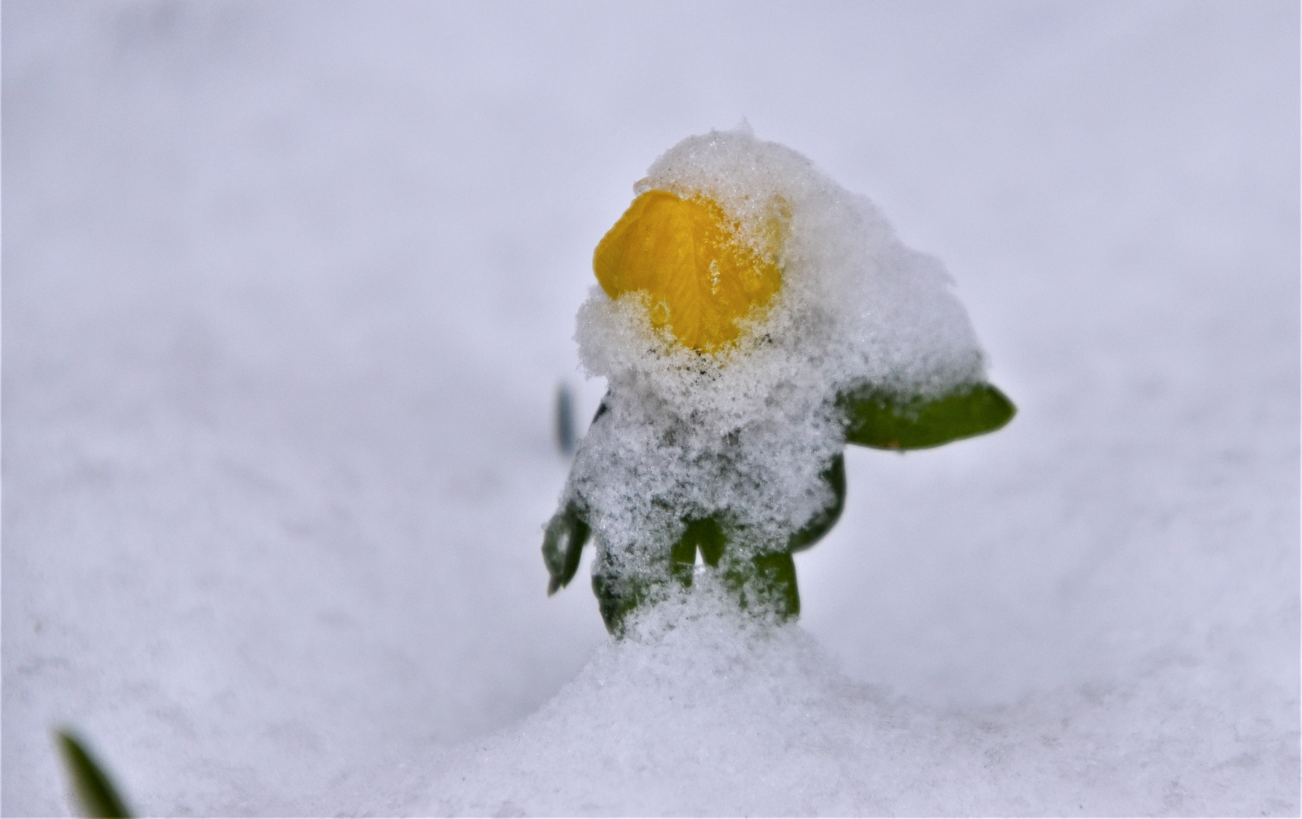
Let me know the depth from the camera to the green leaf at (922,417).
It's roughly 0.123 metres from the lens.
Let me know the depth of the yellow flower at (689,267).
It's roughly 0.109 metres from the lens.
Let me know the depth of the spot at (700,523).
It's roughly 0.120 metres from the lens.
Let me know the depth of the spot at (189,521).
It's roughly 0.130 metres from the lens.
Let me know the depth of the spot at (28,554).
It's roughly 0.123 metres from the lens.
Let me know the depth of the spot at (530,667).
It's roughly 0.139 metres from the lens.
